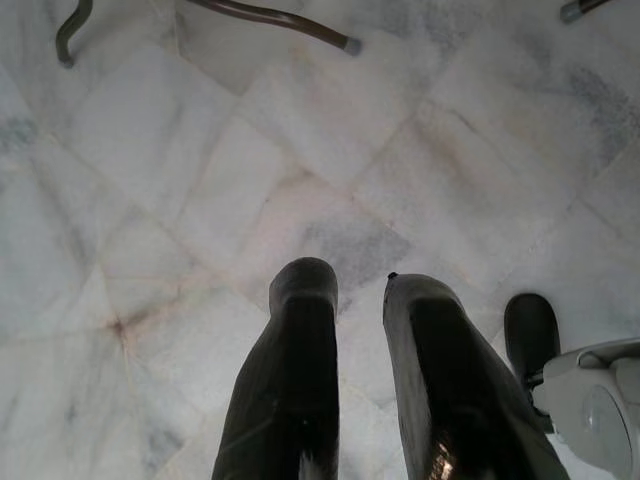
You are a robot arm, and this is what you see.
distance from camera to pixel (x=170, y=220):
80.3 cm.
distance camera to pixel (x=397, y=124):
68.9 cm.
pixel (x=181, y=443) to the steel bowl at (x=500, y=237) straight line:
Steel bowl not found.
the tiled floor at (x=420, y=161) distance to camera:
67.7 cm.
